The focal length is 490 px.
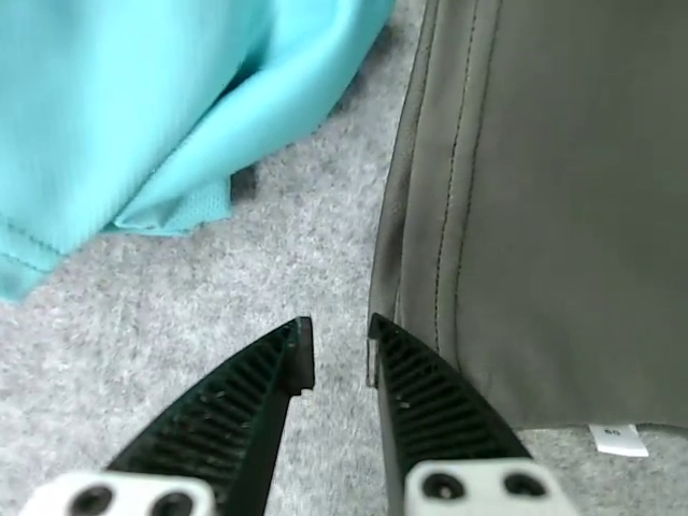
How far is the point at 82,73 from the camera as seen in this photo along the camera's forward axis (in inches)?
3.84

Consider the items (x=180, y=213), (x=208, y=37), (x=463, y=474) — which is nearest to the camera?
(x=463, y=474)

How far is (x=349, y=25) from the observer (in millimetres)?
109

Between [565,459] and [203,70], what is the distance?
0.179 m

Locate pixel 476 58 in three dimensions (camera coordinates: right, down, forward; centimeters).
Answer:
(4.3, -5.7, 14.6)

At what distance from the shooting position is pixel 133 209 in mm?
120

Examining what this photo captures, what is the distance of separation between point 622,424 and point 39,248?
0.606 ft

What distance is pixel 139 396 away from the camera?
0.175m

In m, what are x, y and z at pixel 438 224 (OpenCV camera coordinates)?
(0.034, -0.009, 0.155)

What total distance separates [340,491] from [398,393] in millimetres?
106

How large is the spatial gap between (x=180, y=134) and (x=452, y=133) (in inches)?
3.22

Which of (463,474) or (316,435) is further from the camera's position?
(316,435)

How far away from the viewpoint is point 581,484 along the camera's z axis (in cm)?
18.4

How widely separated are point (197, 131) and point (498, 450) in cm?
9.1

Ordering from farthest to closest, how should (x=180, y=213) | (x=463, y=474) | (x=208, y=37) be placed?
1. (x=180, y=213)
2. (x=208, y=37)
3. (x=463, y=474)

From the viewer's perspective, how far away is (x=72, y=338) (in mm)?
170

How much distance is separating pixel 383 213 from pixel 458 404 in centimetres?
7.6

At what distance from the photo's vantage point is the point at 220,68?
10.8 centimetres

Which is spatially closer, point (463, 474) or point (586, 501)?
point (463, 474)

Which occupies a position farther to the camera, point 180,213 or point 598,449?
point 598,449

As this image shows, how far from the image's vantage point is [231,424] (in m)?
0.089

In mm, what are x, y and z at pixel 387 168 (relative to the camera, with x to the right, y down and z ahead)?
(18, -26, 154)

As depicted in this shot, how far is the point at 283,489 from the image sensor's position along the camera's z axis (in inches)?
7.24
